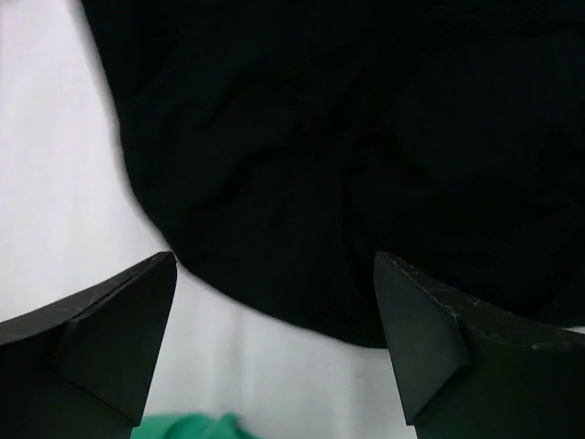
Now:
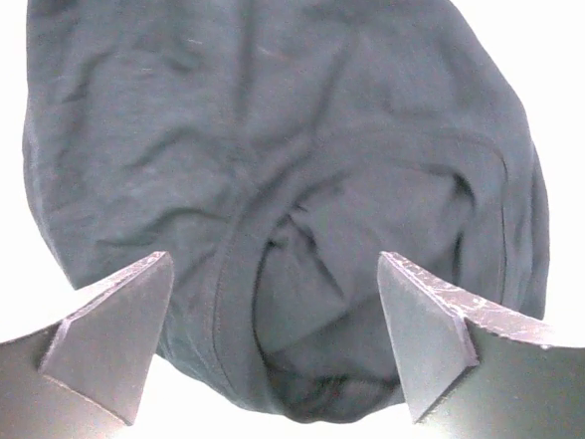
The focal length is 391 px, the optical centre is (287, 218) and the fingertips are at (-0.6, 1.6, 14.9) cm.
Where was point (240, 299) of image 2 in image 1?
[329, 233]
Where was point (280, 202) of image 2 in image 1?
[353, 131]
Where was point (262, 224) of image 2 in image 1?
[339, 152]
